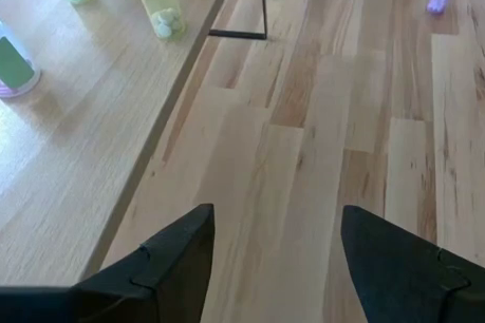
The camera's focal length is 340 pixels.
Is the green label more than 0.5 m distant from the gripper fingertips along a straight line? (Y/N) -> N
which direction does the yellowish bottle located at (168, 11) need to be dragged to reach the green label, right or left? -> left
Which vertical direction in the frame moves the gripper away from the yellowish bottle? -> down
